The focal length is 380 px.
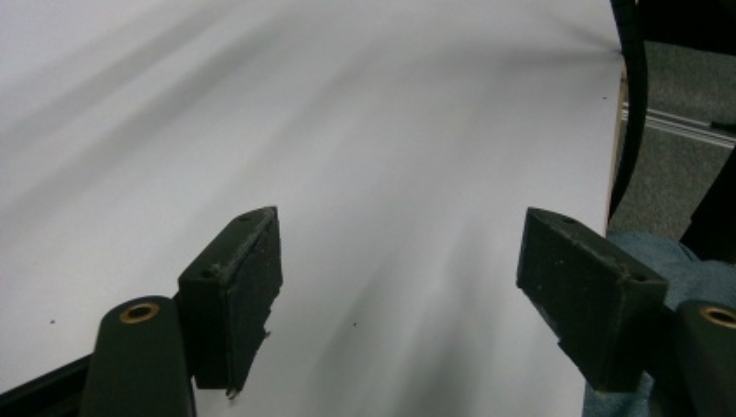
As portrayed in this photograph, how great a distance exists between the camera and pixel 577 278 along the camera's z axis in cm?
7.9

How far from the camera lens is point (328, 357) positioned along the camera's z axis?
12.8cm

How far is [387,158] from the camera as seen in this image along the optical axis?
0.181 meters

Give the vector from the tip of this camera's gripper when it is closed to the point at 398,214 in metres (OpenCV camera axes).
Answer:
(0.003, -0.005, 0.049)

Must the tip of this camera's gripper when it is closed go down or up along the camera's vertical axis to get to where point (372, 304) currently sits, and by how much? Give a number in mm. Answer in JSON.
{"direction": "down", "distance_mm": 28}

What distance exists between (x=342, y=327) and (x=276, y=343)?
2.3cm

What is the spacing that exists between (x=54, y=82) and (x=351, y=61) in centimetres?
17.8

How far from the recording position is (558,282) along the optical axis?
85 mm

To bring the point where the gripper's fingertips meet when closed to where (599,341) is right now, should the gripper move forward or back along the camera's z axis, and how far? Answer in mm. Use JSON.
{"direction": "back", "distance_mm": 41}

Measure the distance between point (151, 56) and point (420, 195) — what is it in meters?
0.198

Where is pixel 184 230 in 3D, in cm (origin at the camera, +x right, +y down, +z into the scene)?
(-7.8, 0.9, 16.0)

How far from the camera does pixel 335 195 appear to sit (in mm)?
169

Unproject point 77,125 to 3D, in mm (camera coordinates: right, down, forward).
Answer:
(-156, -44, 200)

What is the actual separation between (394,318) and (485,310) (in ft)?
0.108

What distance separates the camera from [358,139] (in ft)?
0.623

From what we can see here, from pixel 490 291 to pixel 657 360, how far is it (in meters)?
0.072

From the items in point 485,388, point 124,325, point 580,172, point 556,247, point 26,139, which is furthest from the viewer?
point 26,139

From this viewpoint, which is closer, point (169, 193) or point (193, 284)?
point (193, 284)

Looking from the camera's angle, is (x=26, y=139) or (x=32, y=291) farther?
(x=26, y=139)

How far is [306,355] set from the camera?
0.421 ft

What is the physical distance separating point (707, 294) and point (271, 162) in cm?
28.5

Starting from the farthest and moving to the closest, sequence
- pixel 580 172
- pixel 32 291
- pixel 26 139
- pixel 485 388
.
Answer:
pixel 26 139 → pixel 580 172 → pixel 32 291 → pixel 485 388

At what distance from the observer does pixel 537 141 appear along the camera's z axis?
0.187m

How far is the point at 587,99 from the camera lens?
205 mm

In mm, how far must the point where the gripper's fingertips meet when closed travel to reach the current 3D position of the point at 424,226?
47

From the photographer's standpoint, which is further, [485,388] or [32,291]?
[32,291]

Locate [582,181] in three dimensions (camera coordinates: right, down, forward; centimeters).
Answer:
(9.8, -1.2, 17.1)
